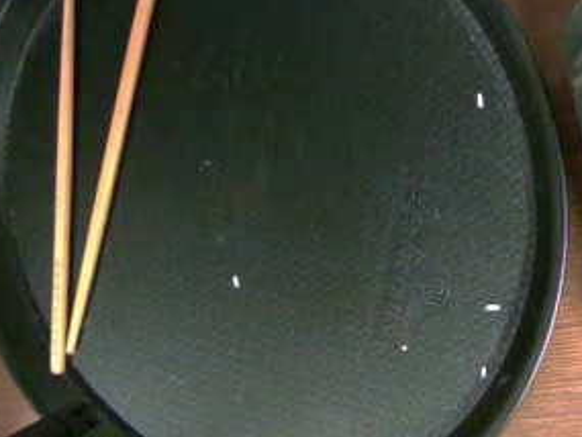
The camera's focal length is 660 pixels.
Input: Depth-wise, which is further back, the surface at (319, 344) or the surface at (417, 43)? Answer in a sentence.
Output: The surface at (319, 344) is further away.
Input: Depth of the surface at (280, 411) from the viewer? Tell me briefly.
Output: Close to 378 mm.
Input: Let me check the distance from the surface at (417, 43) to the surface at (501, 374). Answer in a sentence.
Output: It's about 164 mm.
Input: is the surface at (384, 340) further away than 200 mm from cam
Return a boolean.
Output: True
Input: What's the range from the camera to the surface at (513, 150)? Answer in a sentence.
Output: Its depth is about 295 mm.
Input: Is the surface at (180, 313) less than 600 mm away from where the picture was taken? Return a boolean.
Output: True
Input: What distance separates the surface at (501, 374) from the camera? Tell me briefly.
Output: Around 309 mm.
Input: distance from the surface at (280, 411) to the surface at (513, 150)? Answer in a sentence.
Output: They're about 194 mm apart.
